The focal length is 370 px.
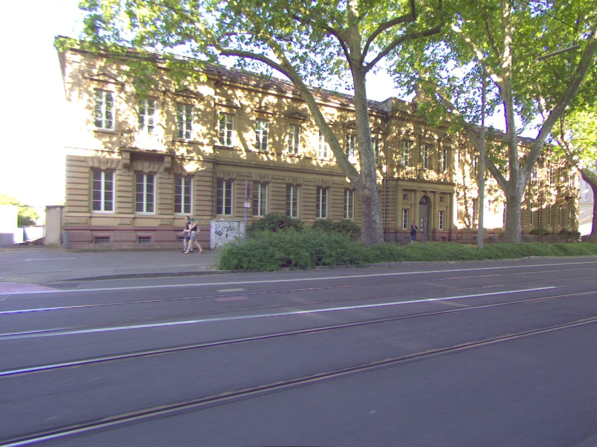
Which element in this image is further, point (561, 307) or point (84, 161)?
point (84, 161)

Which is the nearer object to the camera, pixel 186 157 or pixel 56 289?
pixel 56 289

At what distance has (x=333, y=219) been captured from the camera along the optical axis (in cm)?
2572

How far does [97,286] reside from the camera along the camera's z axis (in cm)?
827

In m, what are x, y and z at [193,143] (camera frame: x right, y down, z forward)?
(-6.33, -4.64, 22.11)

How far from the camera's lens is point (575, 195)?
147ft

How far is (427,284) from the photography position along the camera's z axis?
30.7 ft

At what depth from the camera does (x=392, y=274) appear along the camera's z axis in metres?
11.2

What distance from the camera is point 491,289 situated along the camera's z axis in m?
8.77

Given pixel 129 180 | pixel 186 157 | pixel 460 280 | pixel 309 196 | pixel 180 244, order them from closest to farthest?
1. pixel 460 280
2. pixel 180 244
3. pixel 129 180
4. pixel 186 157
5. pixel 309 196

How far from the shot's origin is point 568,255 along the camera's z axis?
20524 millimetres

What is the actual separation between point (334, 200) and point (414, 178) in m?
7.64

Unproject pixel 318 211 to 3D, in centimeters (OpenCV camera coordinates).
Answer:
(146, -88, 2756)

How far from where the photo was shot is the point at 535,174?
4148cm

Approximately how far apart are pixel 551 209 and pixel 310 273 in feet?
139

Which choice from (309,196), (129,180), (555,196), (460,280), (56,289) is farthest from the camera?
(555,196)

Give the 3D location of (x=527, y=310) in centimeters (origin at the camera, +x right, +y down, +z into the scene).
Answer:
(413, 150, 667)

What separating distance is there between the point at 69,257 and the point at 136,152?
8253 mm

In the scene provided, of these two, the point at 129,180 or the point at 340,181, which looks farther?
the point at 340,181

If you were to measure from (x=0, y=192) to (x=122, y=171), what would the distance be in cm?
6051

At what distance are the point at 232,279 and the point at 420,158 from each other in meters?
26.3

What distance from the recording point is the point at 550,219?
42.4 meters

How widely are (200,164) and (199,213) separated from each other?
9.32 ft
